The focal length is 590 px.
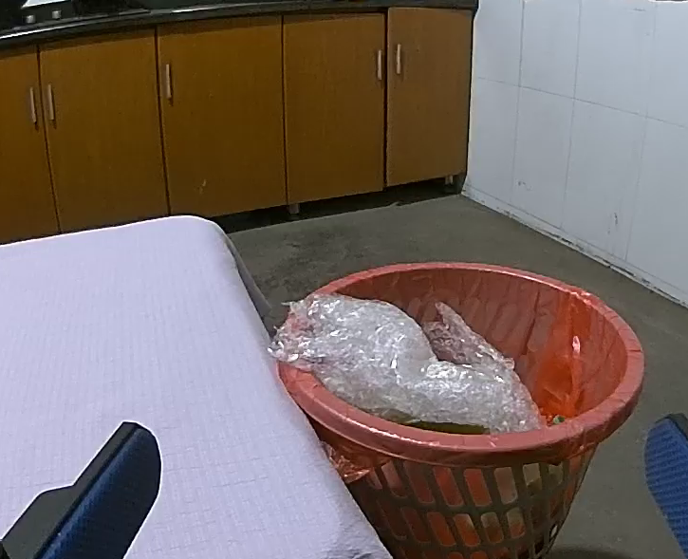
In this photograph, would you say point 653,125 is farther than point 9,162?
No

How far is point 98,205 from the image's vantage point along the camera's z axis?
5.741 feet

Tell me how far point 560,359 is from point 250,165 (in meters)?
1.559

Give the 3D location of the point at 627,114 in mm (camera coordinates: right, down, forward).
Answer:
(794, -466, 1466)

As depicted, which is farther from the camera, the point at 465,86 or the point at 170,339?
the point at 465,86

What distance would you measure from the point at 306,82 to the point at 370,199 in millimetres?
585

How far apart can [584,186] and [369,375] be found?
4.964 feet

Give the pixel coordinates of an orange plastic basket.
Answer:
(595, 399)

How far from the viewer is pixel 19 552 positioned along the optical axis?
0.232 ft

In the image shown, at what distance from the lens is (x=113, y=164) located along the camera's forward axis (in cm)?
171.8

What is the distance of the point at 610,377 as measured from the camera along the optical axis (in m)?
0.420

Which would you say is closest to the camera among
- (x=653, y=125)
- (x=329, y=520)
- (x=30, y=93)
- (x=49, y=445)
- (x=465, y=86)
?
(x=329, y=520)

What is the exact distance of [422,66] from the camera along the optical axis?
6.568ft

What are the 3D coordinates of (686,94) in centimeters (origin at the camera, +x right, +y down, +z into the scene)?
(86.9, -47.4, 125.9)

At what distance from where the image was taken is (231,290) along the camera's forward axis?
514mm

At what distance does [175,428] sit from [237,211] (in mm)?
1666

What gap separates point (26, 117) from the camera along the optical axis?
5.055 ft

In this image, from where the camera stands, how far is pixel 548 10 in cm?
164.5
